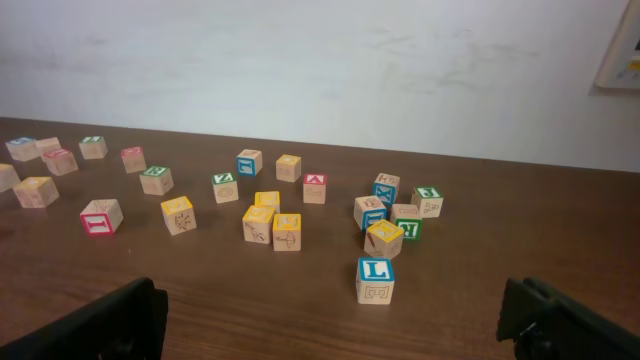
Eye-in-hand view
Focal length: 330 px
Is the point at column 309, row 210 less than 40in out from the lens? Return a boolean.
True

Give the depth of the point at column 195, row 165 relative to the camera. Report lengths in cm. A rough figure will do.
It's roughly 55cm from the lens.

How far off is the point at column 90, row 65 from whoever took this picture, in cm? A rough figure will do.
About 64cm.

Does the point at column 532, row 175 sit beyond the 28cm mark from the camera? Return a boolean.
True

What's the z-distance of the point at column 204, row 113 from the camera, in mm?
Approximately 651mm.

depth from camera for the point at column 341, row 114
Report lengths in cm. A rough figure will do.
Estimated at 60cm.

